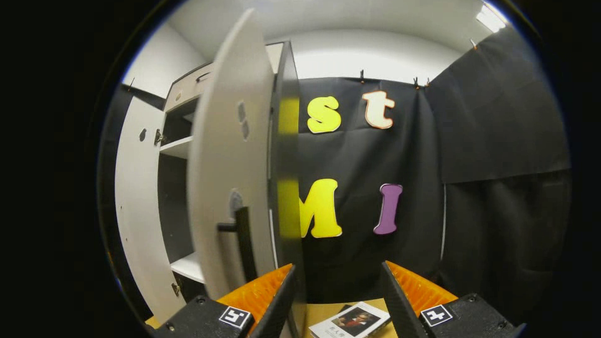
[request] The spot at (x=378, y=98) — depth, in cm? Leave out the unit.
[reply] 98.4
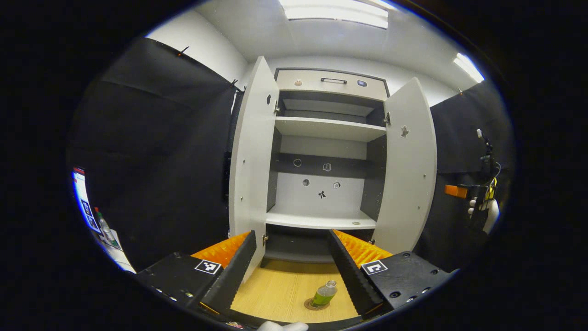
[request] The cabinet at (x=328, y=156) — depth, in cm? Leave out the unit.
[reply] 79.7
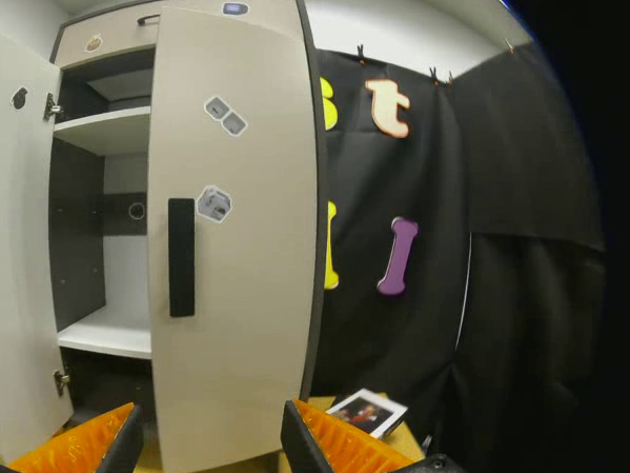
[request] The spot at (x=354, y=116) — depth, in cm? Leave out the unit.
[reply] 110.4
